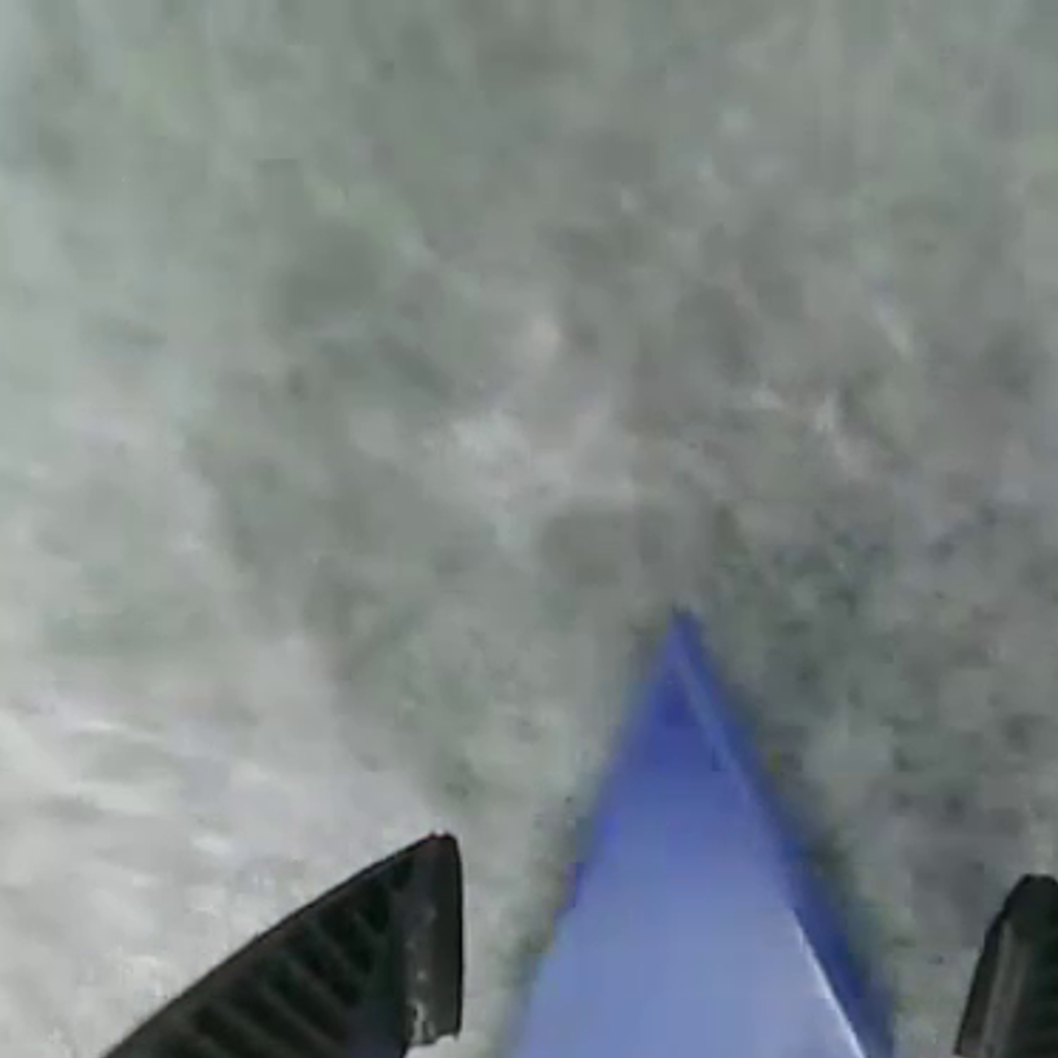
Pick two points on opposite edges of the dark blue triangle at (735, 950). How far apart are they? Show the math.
Physical size ≈ 3.6 cm
Edge pixels: (568, 892), (889, 1004)
Size in pixels = √((889 − 568)² + (1004 − 892)²) = 340 px
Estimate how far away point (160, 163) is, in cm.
11.9
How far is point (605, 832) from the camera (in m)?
0.12
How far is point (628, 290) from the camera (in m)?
0.11
